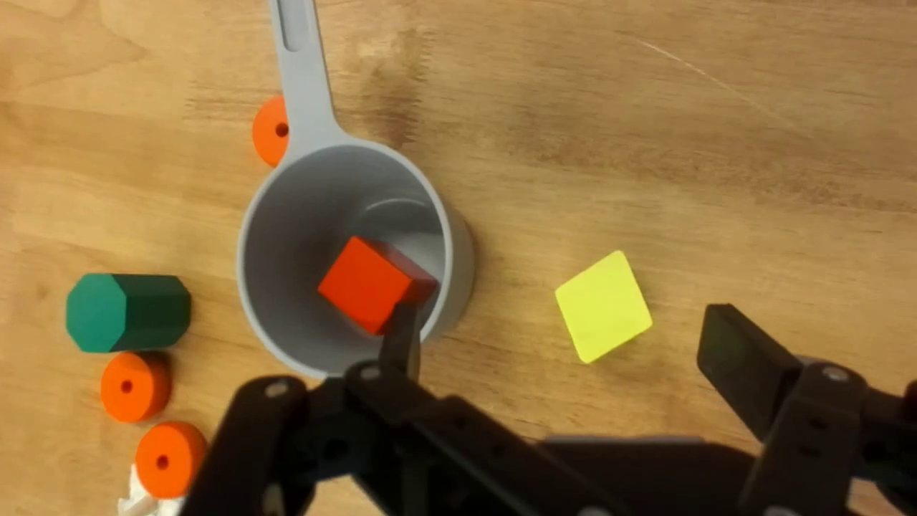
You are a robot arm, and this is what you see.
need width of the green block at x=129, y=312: 36 mm
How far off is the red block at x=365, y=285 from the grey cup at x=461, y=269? 42 mm
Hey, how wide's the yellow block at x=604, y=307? 29 mm
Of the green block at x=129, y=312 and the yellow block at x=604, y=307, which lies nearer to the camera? the yellow block
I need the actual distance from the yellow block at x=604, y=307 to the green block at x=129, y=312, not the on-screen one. 209 mm
